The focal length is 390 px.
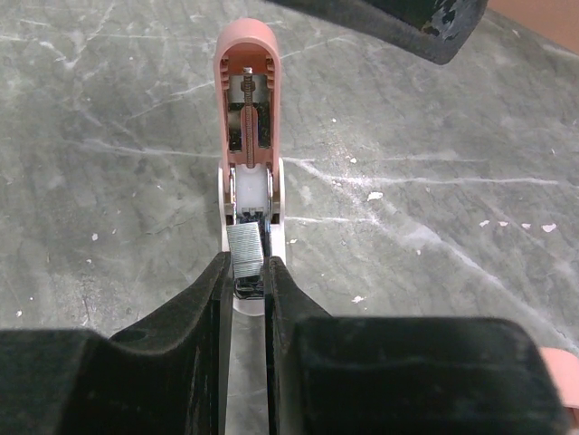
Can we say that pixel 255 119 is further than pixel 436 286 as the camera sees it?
No

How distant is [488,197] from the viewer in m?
0.19

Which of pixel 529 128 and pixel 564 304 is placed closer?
pixel 564 304

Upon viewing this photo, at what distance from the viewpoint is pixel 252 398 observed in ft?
0.53

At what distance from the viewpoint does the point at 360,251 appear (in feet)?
0.59

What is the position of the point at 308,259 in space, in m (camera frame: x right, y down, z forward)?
(0.008, 0.019, 0.178)

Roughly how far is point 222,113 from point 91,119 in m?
0.09

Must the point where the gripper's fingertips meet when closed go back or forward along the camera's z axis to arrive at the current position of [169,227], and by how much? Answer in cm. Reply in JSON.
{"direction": "forward", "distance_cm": 2.8}

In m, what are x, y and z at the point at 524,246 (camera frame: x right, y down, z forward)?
(0.108, 0.013, 0.187)

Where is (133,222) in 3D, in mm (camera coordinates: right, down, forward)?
(-72, 2, 176)

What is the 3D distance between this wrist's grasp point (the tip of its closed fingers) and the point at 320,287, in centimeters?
4.1

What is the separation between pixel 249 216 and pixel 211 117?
0.200ft

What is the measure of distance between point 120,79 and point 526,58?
0.21 m

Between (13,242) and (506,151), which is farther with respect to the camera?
(506,151)

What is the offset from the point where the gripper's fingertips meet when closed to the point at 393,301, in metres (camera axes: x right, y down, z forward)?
(0.060, 0.019, 0.027)

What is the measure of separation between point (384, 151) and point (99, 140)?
0.457ft

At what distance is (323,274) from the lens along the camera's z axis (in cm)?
17.6

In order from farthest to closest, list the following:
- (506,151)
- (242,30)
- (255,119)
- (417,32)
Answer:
(506,151) → (255,119) → (242,30) → (417,32)

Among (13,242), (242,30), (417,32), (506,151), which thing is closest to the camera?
(417,32)

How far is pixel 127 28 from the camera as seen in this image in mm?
203

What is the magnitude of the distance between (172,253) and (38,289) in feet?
0.20

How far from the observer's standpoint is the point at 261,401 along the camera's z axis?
0.16 metres

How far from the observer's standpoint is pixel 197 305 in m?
0.09

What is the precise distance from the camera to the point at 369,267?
17.9 centimetres

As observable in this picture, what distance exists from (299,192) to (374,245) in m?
0.04

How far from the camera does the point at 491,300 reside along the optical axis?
0.18m

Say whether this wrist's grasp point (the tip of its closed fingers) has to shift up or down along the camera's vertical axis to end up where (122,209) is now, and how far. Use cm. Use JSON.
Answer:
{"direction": "up", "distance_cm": 2.2}
